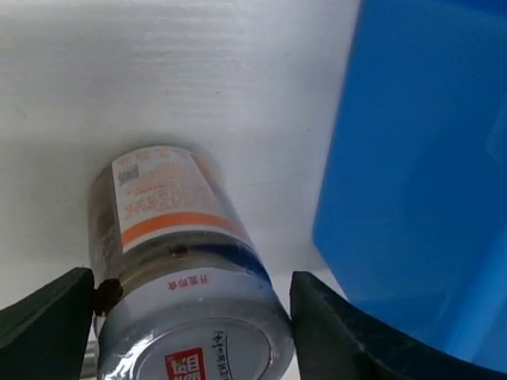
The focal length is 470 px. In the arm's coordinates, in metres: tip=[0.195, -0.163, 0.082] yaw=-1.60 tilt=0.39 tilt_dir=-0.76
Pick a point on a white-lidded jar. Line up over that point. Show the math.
White-lidded jar: pixel (196, 342)
Going straight down, the gripper lands at: (190, 280)
Error right in the image ≈ -0.004 m
Error up in the image ≈ -0.002 m
Image right, in the arm's axes = (cos(yaw), sin(yaw)) = (cos(-1.60), sin(-1.60)) = (-0.029, -1.000)
Image up, in the arm's axes = (-sin(yaw), cos(yaw)) = (1.000, -0.029)
Move = error right × image right + error up × image up = -0.004 × (-0.029, -1.000) + (-0.002) × (1.000, -0.029) = (-0.002, 0.004) m
Goal = tip + move = (0.195, -0.163) + (-0.002, 0.004) = (0.193, -0.159) m
Length of the move = √((-0.002)² + 0.004²) = 0.004 m
Lined up before the move (within 0.02 m)? 0.004 < 0.02, so yes
